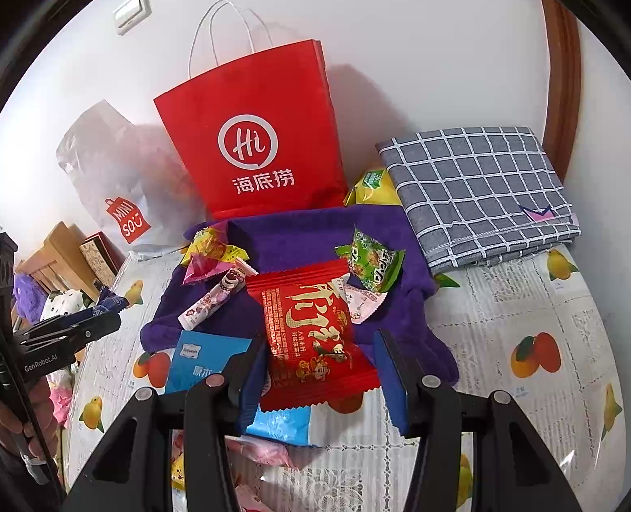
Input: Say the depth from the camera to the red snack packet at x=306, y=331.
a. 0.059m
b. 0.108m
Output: b
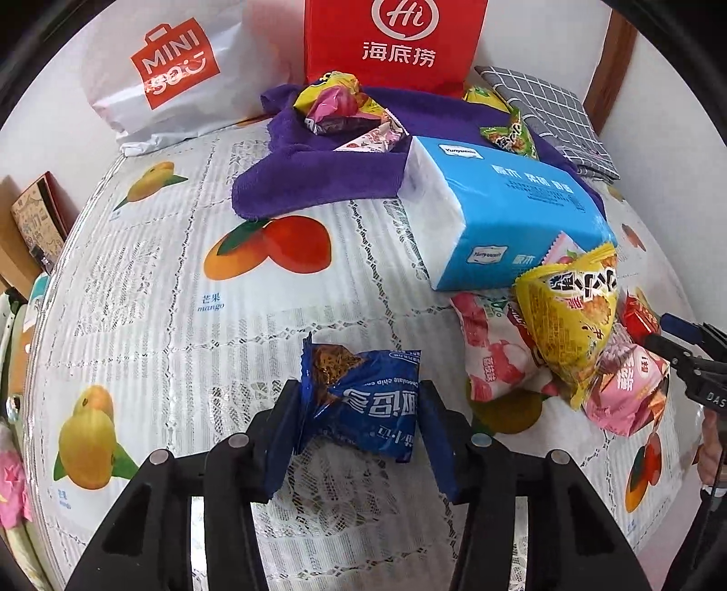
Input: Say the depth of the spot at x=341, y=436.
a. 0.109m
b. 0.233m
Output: a
